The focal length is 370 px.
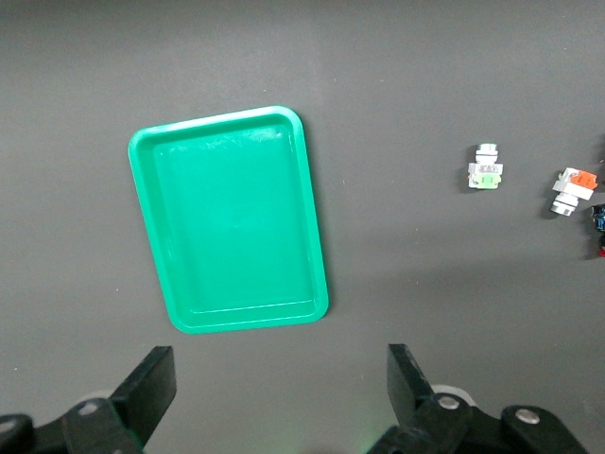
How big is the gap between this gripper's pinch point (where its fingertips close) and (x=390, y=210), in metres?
0.429

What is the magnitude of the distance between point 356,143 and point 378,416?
1.545 feet

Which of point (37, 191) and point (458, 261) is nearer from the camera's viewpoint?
point (458, 261)

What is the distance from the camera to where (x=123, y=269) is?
0.622 m

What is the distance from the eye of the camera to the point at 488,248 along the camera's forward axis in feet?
1.830

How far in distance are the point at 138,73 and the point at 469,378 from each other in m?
0.718

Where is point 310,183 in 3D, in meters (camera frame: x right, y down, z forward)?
(0.007, -0.070, 0.533)

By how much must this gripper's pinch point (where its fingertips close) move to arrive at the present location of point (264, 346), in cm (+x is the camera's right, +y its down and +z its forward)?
(-6.1, 13.7, 46.7)

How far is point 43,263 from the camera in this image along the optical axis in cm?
63.4

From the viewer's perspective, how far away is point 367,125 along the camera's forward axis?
0.534 metres

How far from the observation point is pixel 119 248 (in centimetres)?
61.4

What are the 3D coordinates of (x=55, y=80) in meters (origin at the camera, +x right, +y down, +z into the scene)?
(-0.386, -0.232, 0.561)

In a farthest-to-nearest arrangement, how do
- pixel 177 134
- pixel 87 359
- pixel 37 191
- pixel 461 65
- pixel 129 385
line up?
1. pixel 87 359
2. pixel 37 191
3. pixel 177 134
4. pixel 461 65
5. pixel 129 385

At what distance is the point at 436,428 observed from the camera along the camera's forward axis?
0.093 metres

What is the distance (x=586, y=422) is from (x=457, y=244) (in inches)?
15.07

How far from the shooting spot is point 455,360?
1.984 ft

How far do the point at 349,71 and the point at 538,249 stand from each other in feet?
1.273

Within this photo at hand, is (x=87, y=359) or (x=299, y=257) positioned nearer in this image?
(x=299, y=257)

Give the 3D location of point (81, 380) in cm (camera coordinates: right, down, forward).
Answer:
(-42.1, 28.1, 68.3)

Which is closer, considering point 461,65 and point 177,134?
point 461,65

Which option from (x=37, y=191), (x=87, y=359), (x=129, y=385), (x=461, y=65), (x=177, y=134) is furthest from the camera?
(x=87, y=359)

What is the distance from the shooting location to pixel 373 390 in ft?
2.072

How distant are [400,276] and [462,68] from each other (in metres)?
0.315

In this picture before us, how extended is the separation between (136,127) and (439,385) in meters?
0.643

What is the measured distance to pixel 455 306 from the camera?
58.4 centimetres

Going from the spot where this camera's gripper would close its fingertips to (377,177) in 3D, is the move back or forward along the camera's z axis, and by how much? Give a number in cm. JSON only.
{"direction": "forward", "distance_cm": 38.5}

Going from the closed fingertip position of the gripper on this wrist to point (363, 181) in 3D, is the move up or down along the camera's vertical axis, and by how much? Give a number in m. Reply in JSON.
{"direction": "up", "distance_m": 0.137}
